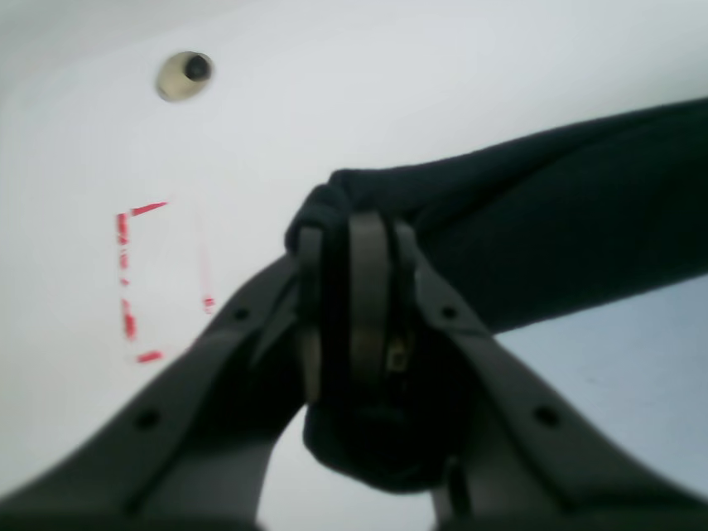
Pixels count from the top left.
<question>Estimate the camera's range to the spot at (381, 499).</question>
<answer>0.321 meters</answer>
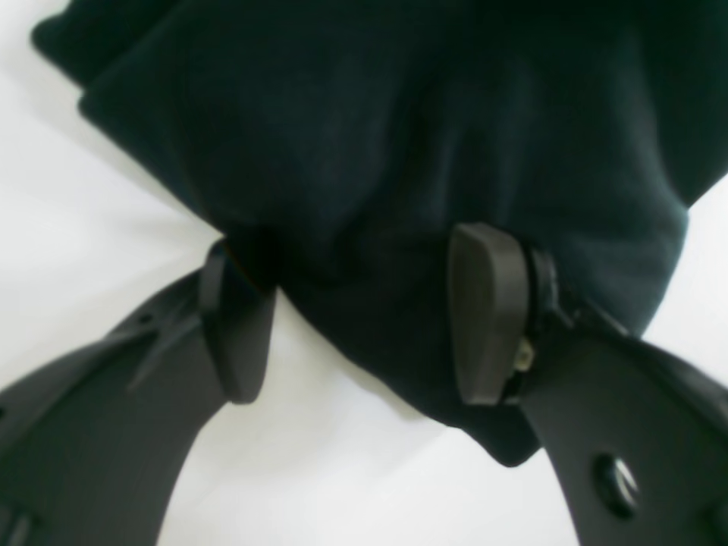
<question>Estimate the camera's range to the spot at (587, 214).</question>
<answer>0.121 meters</answer>
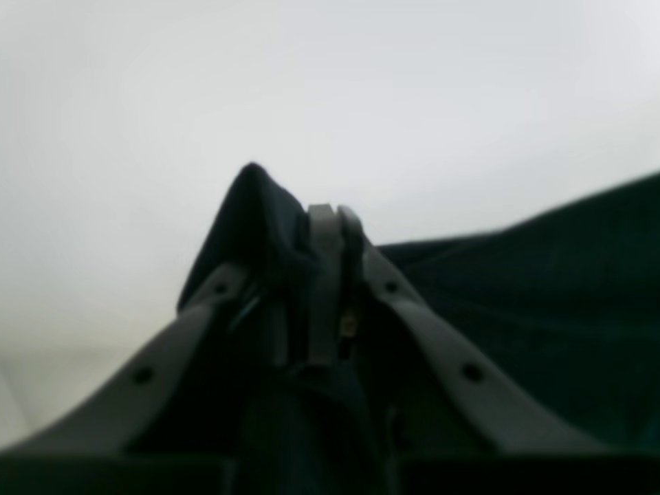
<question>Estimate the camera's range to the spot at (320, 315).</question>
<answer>0.102 meters</answer>
